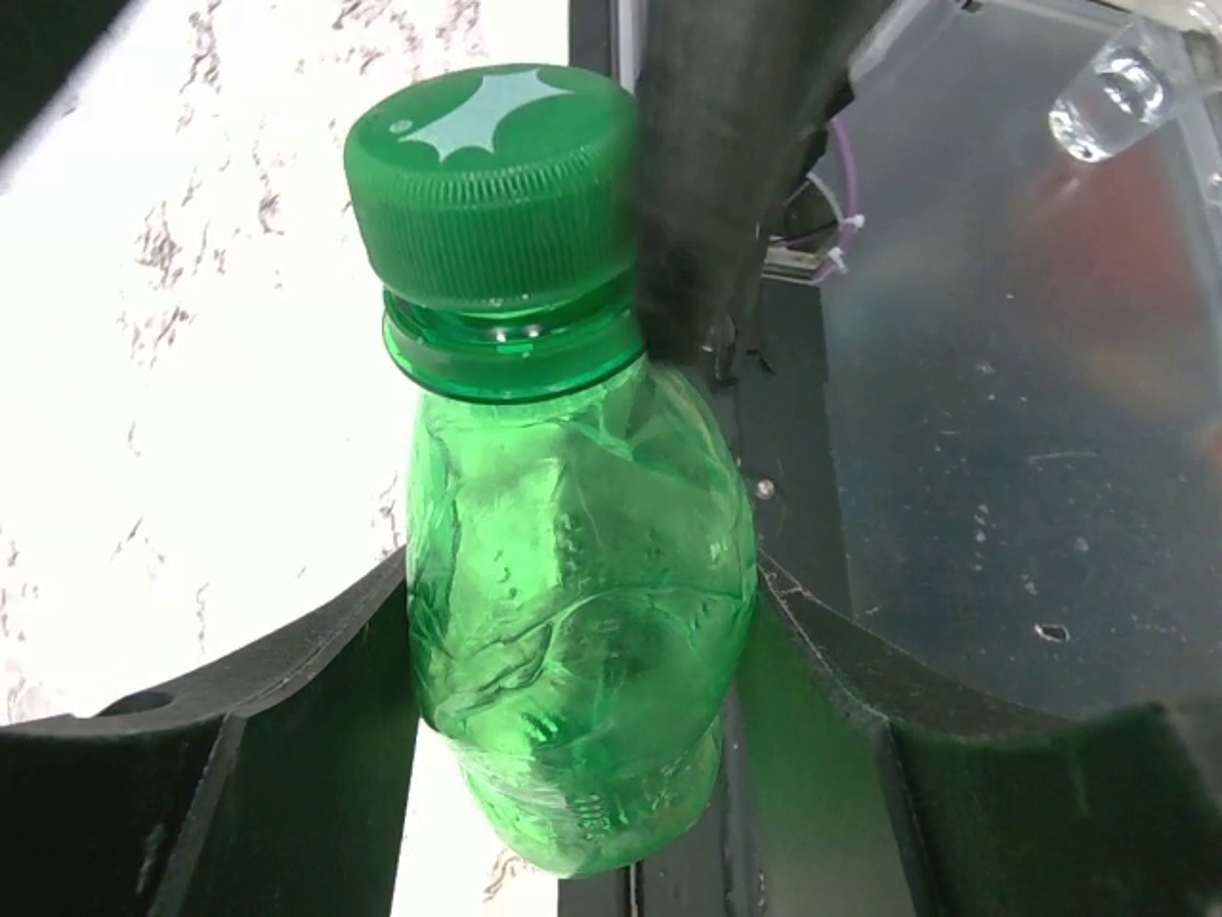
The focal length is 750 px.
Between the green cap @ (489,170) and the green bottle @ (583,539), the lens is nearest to the green cap.
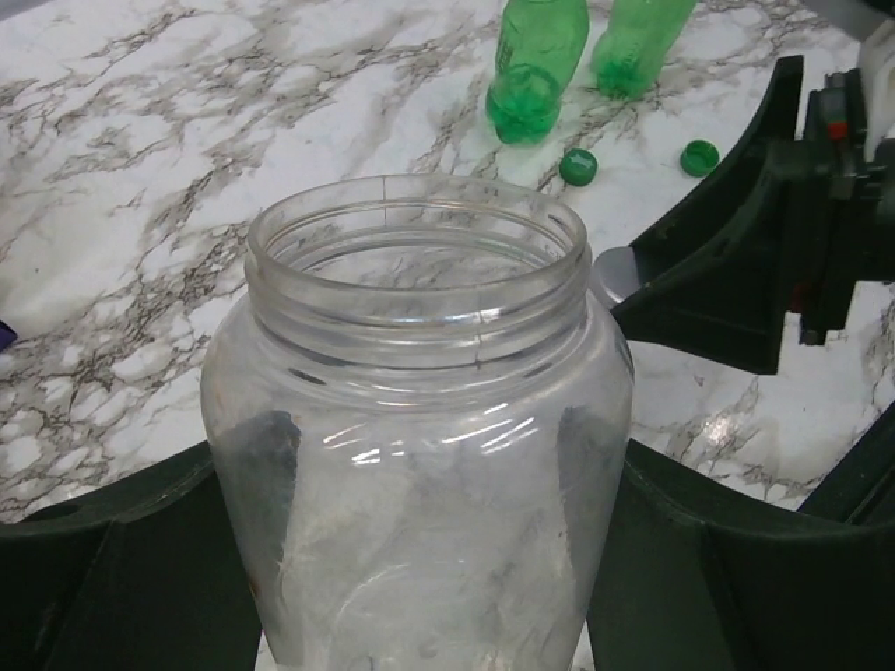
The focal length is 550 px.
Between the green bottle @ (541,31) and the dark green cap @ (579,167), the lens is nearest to the green bottle.
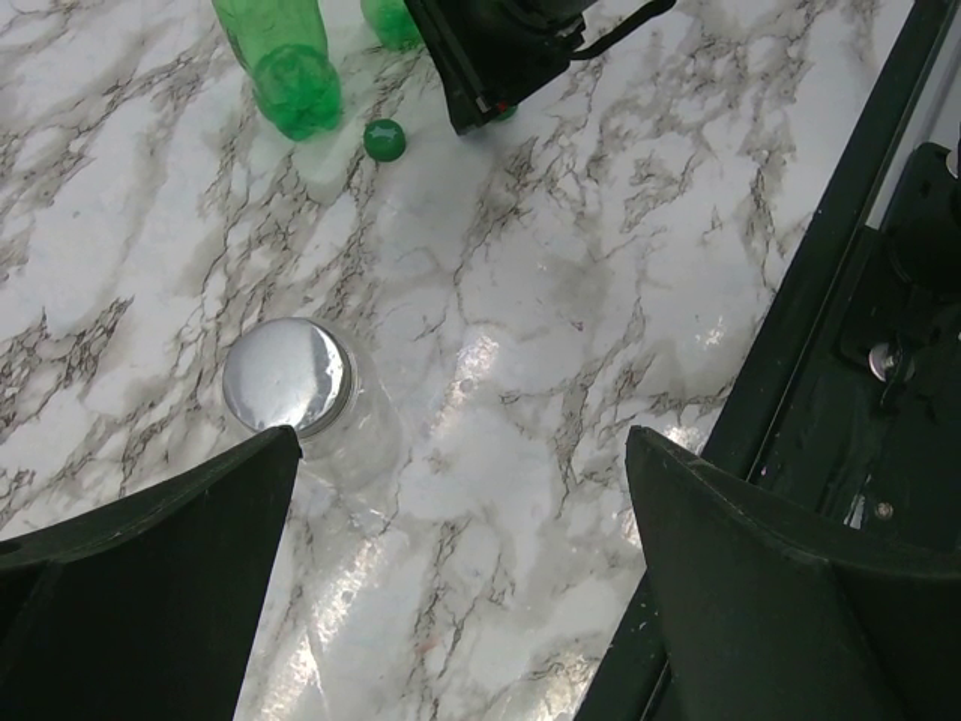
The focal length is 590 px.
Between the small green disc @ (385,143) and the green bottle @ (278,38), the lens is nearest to the green bottle.
